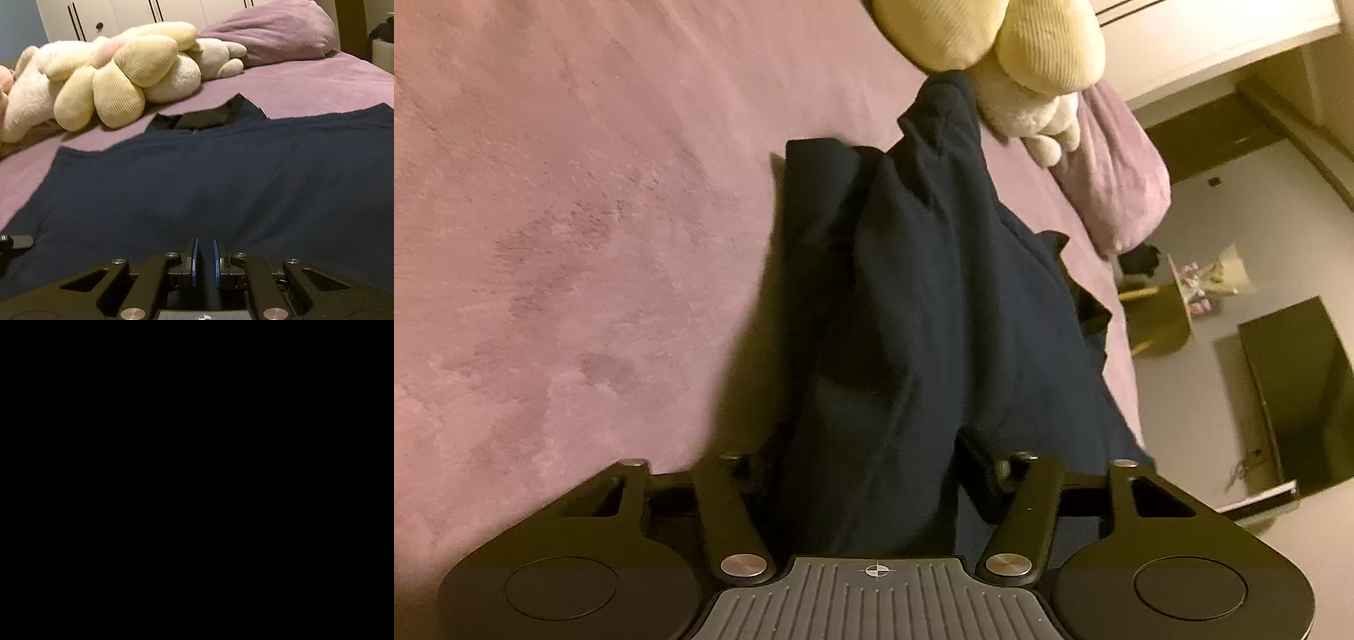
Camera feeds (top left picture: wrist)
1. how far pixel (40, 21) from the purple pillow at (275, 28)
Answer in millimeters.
distance from pixel (40, 21) to the purple pillow at (275, 28) is roughly 2441 millimeters
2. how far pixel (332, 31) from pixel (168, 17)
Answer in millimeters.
distance from pixel (332, 31) to pixel (168, 17) is roughly 1586 millimeters
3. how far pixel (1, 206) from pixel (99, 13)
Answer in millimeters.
distance from pixel (1, 206) to pixel (99, 13) is roughly 2100 millimeters
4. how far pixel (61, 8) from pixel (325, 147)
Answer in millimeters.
distance from pixel (61, 8) to pixel (325, 147) is roughly 2648 millimeters
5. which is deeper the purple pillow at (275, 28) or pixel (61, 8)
Of the purple pillow at (275, 28) and pixel (61, 8), the one sitting further away is pixel (61, 8).
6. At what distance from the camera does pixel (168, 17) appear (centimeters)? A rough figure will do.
Pixel (168, 17) is at a depth of 186 centimeters.
